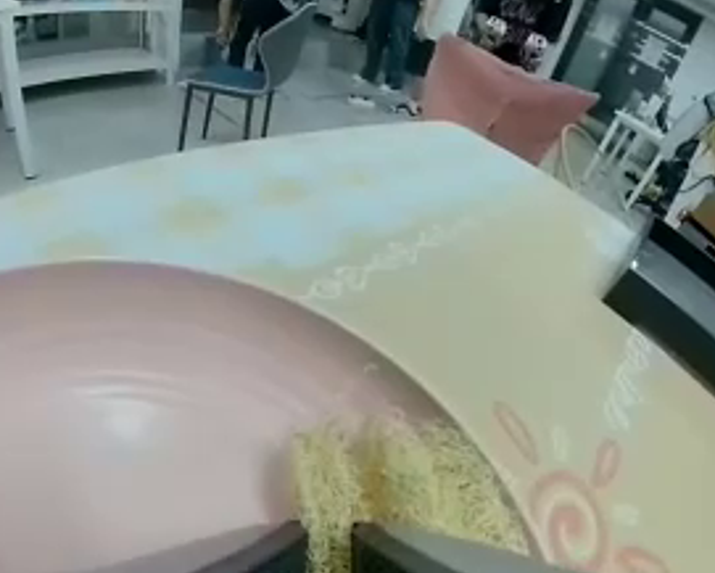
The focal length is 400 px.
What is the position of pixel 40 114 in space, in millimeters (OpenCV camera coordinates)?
(-1908, -1099, 1950)

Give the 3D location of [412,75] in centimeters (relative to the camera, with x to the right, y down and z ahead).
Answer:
(58.7, -220.1, 393.5)

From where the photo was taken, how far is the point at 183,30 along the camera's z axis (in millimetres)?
3013

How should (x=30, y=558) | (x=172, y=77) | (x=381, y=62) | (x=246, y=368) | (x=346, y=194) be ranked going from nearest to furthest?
1. (x=30, y=558)
2. (x=246, y=368)
3. (x=346, y=194)
4. (x=172, y=77)
5. (x=381, y=62)

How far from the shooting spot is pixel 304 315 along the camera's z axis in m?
0.141

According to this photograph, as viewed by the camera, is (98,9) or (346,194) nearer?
(346,194)

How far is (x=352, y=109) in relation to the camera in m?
3.137

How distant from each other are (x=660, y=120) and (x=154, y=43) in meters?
5.182

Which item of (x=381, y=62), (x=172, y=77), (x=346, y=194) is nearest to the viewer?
(x=346, y=194)

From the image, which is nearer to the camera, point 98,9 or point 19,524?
point 19,524

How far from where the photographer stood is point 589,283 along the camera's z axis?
299 millimetres

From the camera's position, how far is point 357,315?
198mm

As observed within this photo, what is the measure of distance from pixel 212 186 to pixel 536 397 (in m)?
0.236

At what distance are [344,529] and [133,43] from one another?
3.951m

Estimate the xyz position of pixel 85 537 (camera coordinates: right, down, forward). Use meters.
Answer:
(-0.081, 0.074, 0.090)

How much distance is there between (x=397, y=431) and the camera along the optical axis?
12.8cm

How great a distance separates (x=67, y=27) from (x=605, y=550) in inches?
164.48

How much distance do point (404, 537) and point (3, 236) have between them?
24.3 cm

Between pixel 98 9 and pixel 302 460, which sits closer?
pixel 302 460

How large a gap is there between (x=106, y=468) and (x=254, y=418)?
53mm

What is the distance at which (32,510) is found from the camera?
0.089 m

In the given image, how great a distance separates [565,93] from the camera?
129.2 cm

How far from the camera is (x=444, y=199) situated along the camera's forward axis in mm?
334
